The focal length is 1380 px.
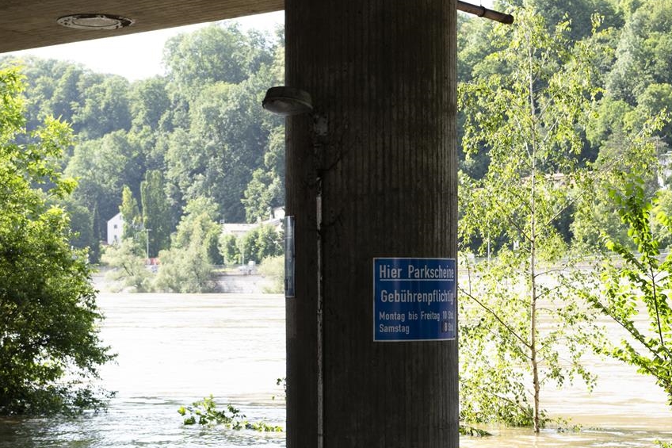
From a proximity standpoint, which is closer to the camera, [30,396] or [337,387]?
[337,387]

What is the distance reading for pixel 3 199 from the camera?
884 inches

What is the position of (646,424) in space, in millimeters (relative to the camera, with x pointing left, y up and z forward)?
(-4536, -2929, 19896)

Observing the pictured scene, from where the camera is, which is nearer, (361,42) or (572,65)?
(361,42)

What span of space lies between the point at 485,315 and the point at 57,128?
8844mm

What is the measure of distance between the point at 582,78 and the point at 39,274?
30.1 feet

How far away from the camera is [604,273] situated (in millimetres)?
15994

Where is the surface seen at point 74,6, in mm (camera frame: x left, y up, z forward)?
(3018, 2511, 16361)

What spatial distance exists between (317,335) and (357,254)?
775mm

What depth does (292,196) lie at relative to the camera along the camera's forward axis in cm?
1217

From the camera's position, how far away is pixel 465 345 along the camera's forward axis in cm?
1794

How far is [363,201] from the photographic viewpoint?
11.7 m

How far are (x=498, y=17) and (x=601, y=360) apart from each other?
20.1m

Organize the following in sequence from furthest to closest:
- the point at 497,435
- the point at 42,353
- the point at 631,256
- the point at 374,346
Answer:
the point at 42,353
the point at 497,435
the point at 631,256
the point at 374,346

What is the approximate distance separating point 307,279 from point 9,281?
10.8 metres

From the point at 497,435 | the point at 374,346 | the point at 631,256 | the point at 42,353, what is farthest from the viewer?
the point at 42,353

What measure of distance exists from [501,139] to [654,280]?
319 cm

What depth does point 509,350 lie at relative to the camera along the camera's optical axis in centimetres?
1794

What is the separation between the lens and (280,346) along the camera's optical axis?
46.0 metres

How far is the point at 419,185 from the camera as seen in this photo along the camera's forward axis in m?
11.8

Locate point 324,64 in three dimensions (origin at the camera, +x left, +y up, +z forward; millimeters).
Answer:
(93, 1349, 11825)

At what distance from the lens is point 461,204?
701 inches

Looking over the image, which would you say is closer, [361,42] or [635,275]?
[361,42]
